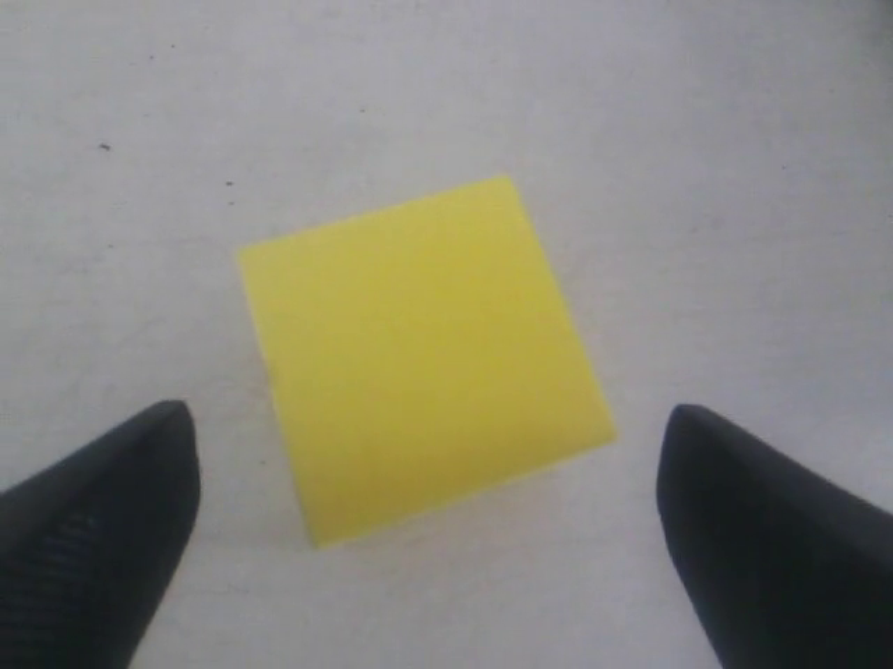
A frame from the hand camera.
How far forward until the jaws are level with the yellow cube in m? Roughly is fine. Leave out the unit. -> 0.01
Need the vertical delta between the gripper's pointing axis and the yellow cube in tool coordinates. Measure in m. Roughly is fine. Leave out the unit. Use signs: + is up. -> +0.01
